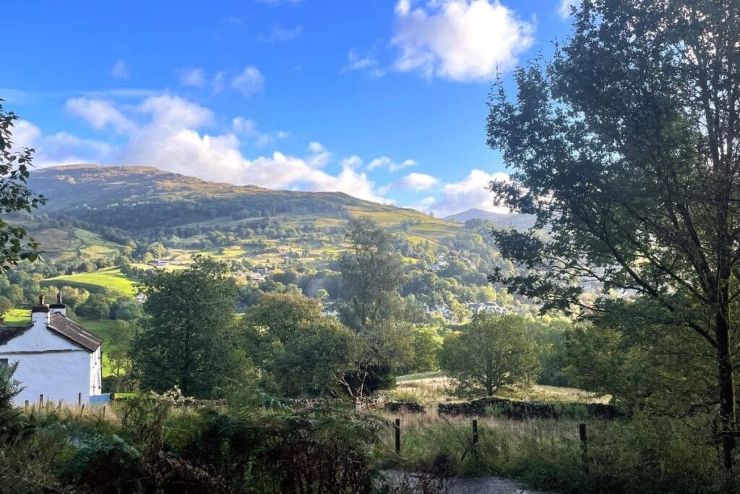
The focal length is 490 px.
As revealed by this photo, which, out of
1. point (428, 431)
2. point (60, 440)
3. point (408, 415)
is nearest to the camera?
point (60, 440)

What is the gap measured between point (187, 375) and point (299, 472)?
20316mm

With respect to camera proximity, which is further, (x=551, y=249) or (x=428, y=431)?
(x=428, y=431)

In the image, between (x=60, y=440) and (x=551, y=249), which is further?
(x=551, y=249)

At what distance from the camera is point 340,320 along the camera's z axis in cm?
4181

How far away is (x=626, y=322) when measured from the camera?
27.2 feet

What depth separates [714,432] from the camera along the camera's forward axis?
7730 millimetres

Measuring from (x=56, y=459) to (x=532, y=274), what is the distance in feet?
29.4

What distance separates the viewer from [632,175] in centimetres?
854

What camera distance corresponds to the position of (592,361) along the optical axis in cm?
1614

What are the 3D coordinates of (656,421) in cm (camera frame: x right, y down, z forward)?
(491, 298, 837)

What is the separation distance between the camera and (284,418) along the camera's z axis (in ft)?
11.2

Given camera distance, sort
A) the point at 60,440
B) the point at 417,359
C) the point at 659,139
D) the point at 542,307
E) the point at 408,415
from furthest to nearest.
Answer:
the point at 417,359 → the point at 408,415 → the point at 542,307 → the point at 659,139 → the point at 60,440

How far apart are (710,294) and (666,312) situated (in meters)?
0.68

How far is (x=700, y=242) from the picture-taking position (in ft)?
26.8

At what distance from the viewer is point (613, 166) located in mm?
8859

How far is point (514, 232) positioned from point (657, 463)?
4.95 m

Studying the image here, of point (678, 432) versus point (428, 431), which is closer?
point (678, 432)

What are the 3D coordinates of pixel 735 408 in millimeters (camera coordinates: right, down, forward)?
(6075, 2680, 8125)

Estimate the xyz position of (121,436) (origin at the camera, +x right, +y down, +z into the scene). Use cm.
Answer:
(-167, 127, 327)

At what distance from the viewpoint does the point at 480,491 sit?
9.09 m

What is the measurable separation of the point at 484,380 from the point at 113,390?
1302 inches

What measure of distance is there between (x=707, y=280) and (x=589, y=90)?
380 centimetres
